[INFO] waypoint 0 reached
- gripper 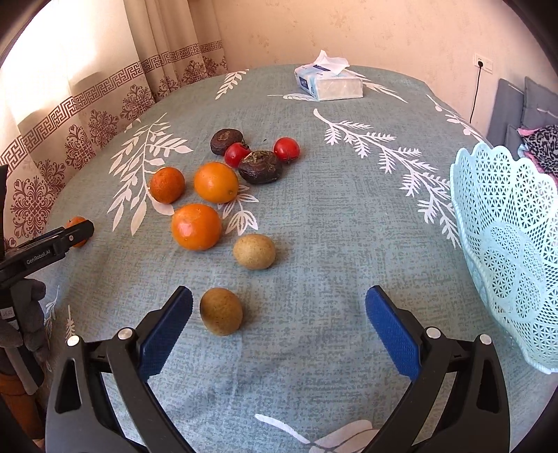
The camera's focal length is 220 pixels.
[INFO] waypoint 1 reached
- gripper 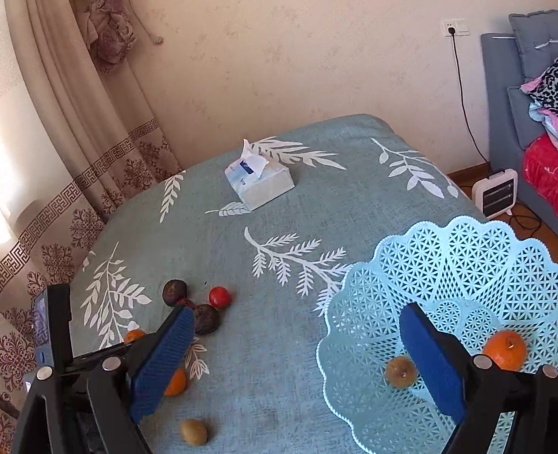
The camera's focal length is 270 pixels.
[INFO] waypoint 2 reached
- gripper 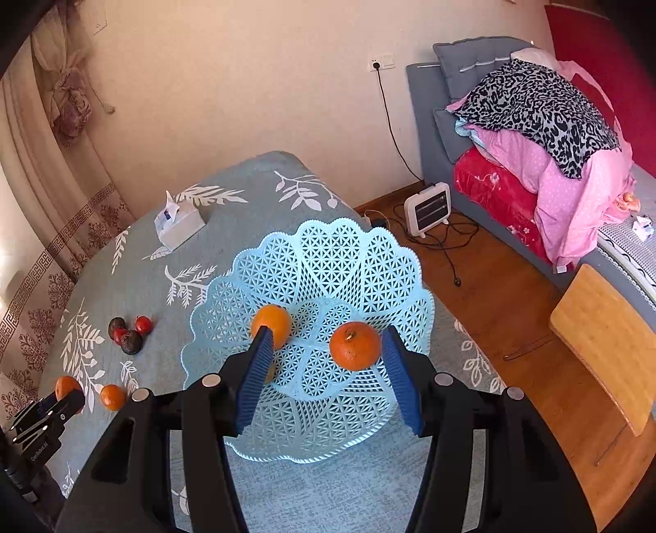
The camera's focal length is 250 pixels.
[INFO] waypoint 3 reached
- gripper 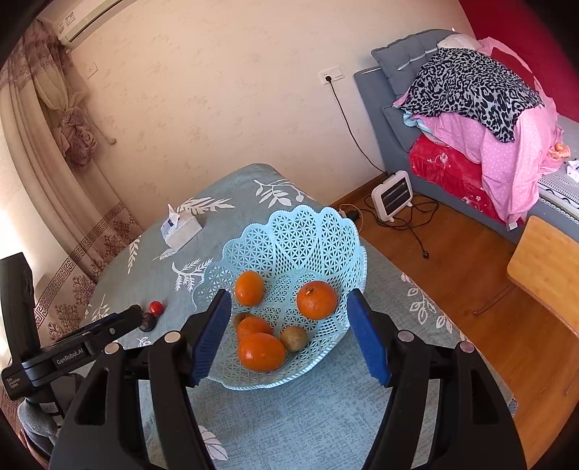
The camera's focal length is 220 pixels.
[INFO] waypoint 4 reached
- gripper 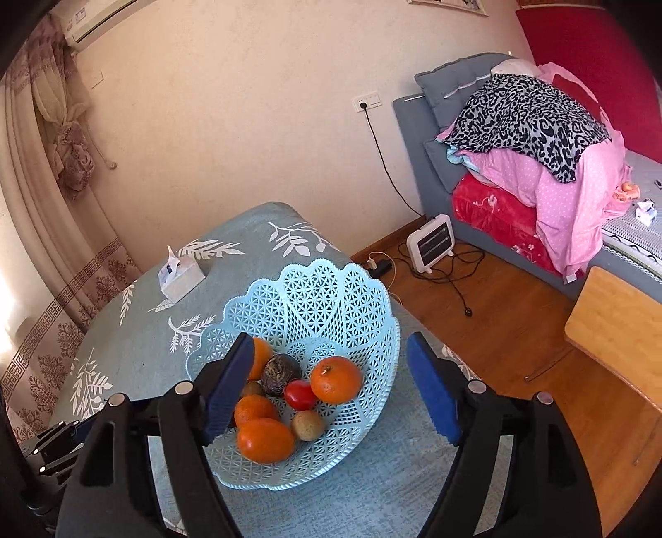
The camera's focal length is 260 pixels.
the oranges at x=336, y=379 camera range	170 mm.
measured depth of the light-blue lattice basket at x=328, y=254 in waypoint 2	252 mm.
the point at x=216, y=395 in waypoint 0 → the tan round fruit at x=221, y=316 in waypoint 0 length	50 mm.
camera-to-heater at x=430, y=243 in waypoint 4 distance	1259 mm.
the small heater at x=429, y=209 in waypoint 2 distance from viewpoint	1234 mm.
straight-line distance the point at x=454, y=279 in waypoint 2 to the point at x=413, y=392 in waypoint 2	1142 mm.
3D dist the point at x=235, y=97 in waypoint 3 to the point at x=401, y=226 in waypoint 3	1222 mm.
